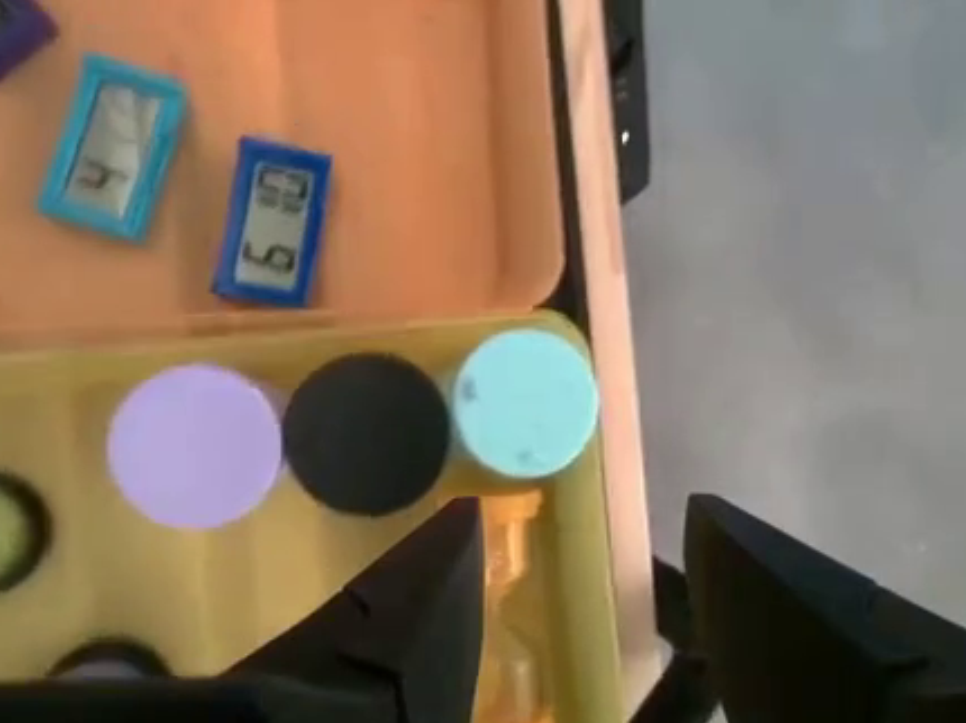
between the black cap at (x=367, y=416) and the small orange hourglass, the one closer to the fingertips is the black cap.
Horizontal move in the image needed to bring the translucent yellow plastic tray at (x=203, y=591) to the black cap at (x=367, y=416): right.
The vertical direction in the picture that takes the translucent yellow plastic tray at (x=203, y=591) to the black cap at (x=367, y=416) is up.
